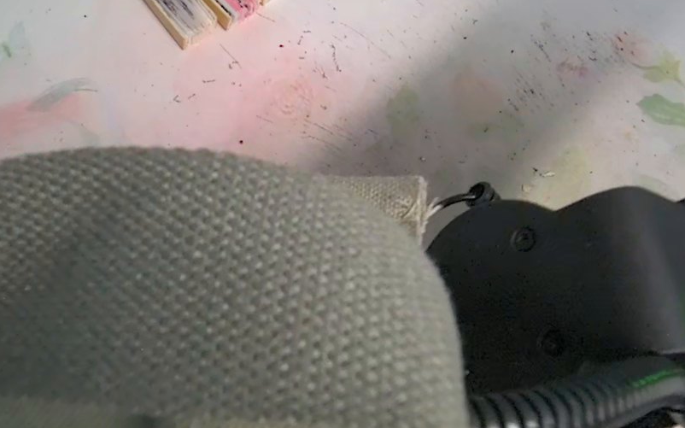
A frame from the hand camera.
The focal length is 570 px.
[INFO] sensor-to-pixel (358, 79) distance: 0.494 meters.
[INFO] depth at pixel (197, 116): 0.452 meters.
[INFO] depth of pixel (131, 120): 0.441 meters.
